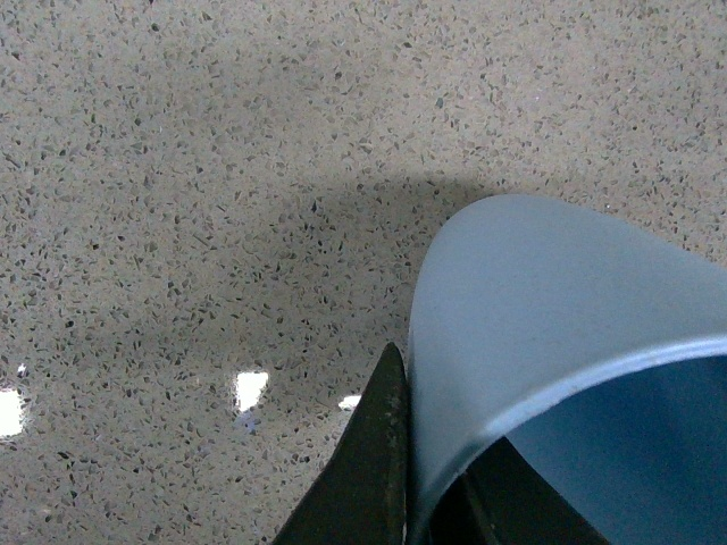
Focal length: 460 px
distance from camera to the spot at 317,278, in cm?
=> approximately 16.8 centimeters
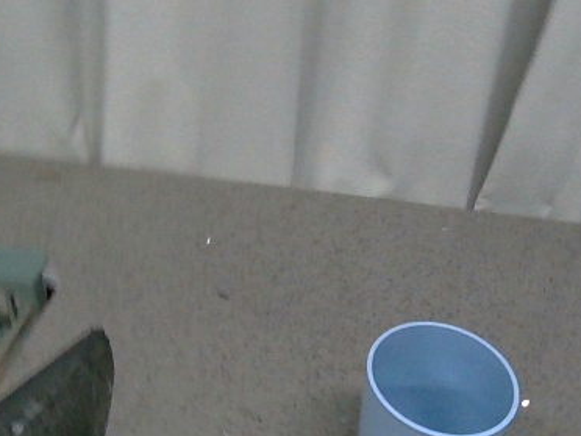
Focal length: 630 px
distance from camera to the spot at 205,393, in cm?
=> approximately 43.4 centimeters
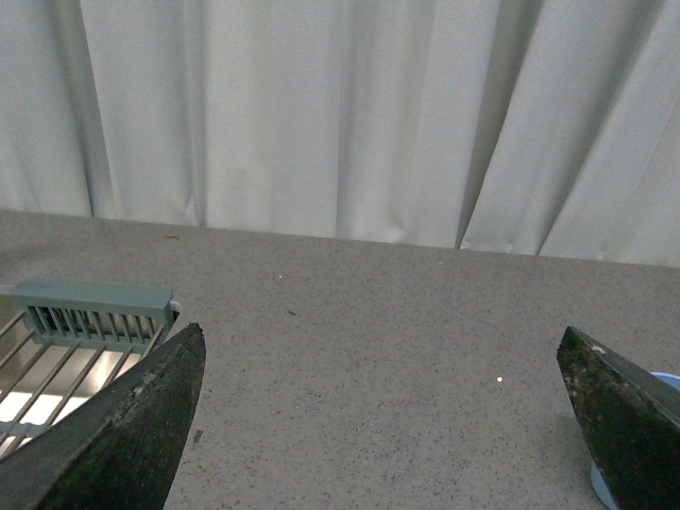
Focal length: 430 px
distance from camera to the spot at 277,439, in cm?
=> approximately 37.8 centimeters
